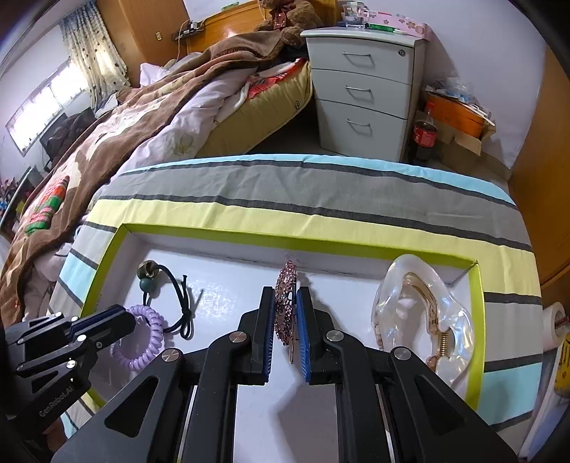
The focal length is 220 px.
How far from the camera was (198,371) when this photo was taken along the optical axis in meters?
0.064

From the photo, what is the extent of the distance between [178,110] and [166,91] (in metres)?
0.482

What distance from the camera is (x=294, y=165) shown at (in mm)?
200

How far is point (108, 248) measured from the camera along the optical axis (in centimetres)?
15.0

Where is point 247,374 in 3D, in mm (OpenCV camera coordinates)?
(-13, 47, 66)

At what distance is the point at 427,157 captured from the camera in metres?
0.741

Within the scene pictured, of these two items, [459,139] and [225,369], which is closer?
[225,369]

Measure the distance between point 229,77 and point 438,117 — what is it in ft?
2.710

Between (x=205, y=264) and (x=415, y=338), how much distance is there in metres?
0.155

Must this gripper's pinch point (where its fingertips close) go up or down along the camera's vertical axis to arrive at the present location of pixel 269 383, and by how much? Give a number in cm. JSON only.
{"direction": "down", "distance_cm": 4.8}

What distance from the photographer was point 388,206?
0.524 feet

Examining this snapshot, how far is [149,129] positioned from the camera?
1.728 feet

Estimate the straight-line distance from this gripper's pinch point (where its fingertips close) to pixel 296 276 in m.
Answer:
0.019

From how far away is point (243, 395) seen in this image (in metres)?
0.106

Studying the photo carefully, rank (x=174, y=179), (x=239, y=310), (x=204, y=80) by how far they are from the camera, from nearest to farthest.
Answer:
1. (x=239, y=310)
2. (x=174, y=179)
3. (x=204, y=80)

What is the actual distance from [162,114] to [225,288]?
2.359 ft

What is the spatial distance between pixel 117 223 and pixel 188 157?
34.3 centimetres

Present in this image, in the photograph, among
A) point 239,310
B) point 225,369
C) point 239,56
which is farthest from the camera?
point 239,56

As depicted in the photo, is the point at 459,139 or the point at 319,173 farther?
the point at 459,139

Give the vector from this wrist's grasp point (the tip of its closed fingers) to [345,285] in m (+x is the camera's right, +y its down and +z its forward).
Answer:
(0.038, -0.008, 0.003)

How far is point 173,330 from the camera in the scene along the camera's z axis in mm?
132

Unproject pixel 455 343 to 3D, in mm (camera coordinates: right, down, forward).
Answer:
(79, 48, 69)

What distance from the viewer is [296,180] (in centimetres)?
19.0

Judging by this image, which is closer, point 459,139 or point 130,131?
point 130,131

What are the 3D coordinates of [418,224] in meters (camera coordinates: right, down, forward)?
(0.104, -0.012, 0.146)

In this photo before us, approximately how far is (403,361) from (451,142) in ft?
3.330

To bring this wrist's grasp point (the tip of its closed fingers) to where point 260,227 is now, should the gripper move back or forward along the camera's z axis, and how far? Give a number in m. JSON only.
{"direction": "forward", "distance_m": 0.042}
